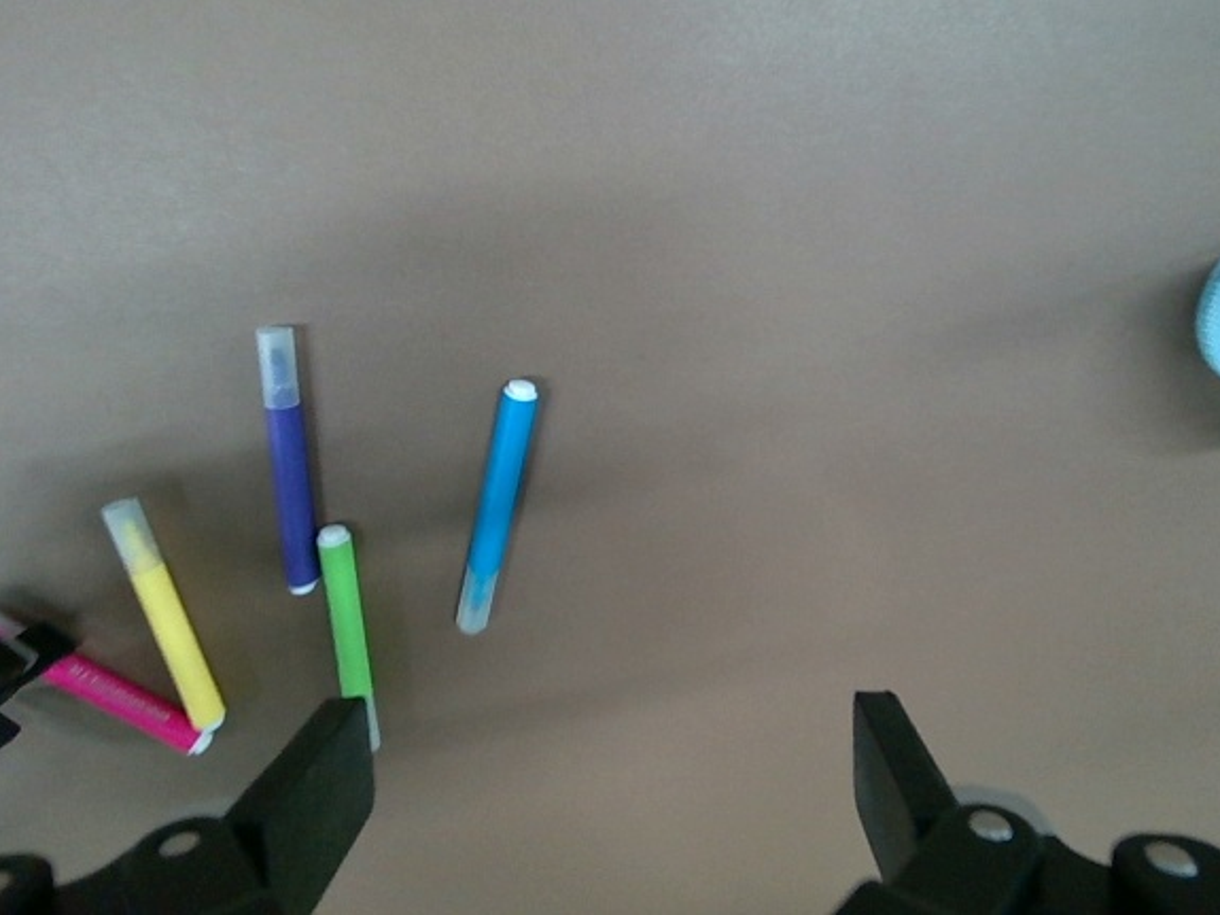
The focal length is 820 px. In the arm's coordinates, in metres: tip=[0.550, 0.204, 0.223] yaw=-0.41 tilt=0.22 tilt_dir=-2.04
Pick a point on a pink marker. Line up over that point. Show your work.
Pink marker: at (79, 676)
Spot straight below the gripper: (643, 375)
Offset right in the picture ≈ -0.293 m
Offset up in the picture ≈ -0.152 m
Picture right, in the arm's axes = (cos(yaw), sin(yaw)) = (cos(-0.41), sin(-0.41)) = (0.917, -0.399)
Picture up, in the arm's axes = (-sin(yaw), cos(yaw)) = (0.399, 0.917)
Move = offset right * picture right + offset up * picture up = -0.293 * (0.917, -0.399) + (-0.152) * (0.399, 0.917) = (-0.329, -0.022) m
New position = tip + move = (0.550, 0.204) + (-0.329, -0.022) = (0.221, 0.182) m
Length of the move = sqrt((-0.329)^2 + (-0.022)^2) = 0.330 m
Lined up to begin with (within 0.02 m)? 0.330 >= 0.02, so no
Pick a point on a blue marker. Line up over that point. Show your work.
Blue marker: at (518, 406)
Spot straight below the gripper: (643, 375)
Offset right in the picture ≈ -0.057 m
Offset up in the picture ≈ -0.010 m
Picture right, in the arm's axes = (cos(yaw), sin(yaw)) = (cos(-0.41), sin(-0.41)) = (0.917, -0.399)
Picture up, in the arm's axes = (-sin(yaw), cos(yaw)) = (0.399, 0.917)
Move = offset right * picture right + offset up * picture up = -0.057 * (0.917, -0.399) + (-0.010) * (0.399, 0.917) = (-0.056, 0.014) m
New position = tip + move = (0.550, 0.204) + (-0.056, 0.014) = (0.494, 0.218) m
Length of the move = sqrt((-0.056)^2 + 0.014^2) = 0.058 m
Lined up to begin with (within 0.02 m)? 0.058 >= 0.02, so no
